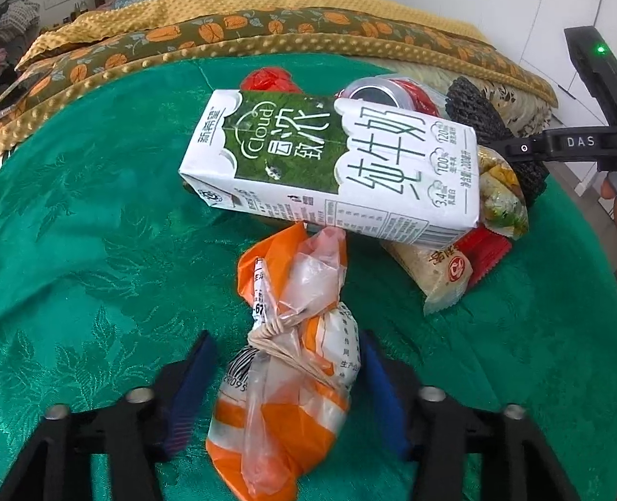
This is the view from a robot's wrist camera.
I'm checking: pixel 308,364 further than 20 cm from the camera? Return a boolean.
False
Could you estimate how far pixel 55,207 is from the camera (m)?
0.15
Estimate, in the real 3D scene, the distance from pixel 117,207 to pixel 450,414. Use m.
0.20
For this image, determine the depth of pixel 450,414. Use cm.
6
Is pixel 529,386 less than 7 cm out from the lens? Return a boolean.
False
